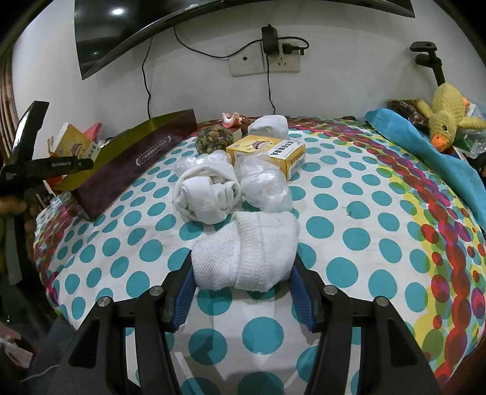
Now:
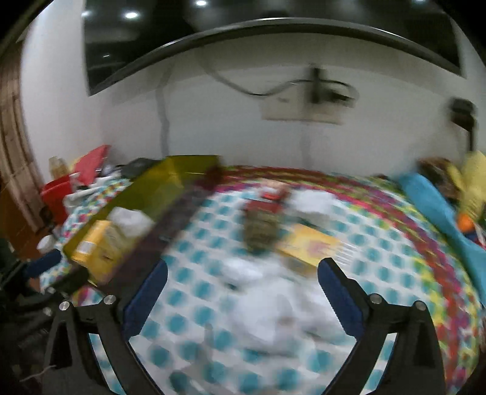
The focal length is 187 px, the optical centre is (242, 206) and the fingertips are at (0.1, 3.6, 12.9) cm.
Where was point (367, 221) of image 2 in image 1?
[326, 141]
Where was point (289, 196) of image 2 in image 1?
[247, 126]
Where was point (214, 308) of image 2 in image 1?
[166, 202]
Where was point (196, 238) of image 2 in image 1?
[164, 164]
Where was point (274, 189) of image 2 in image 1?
[229, 119]
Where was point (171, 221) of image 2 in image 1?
[144, 150]
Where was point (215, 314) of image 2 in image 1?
[167, 205]
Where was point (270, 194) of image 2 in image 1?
[226, 123]
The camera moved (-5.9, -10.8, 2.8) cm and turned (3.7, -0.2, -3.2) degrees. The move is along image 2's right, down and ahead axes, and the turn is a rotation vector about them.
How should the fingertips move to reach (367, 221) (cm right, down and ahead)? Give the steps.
Match in image 1: (326, 141)
Lens distortion: too large to triangulate
Estimated depth ≈ 25.7 cm
Right of the camera ≈ 20.5 cm
Down from the camera ≈ 2.5 cm
Offset = (right, down, depth) − fingertips = (20.5, 2.5, 25.7) − (0.1, 3.6, 12.9) = (20.4, -1.1, 12.8) cm
Would the fingertips close on that exact spot? no
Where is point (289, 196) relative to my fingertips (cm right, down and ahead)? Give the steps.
Match in image 1: (247, 126)
Lens distortion: too large to triangulate
Estimated depth ≈ 33.5 cm
Right of the camera ≈ 8.7 cm
Down from the camera ≈ -1.8 cm
Offset = (right, down, depth) − fingertips = (8.7, -1.8, 33.5) − (0.1, 3.6, 12.9) = (8.6, -5.4, 20.6) cm
Would the fingertips close on that exact spot? no
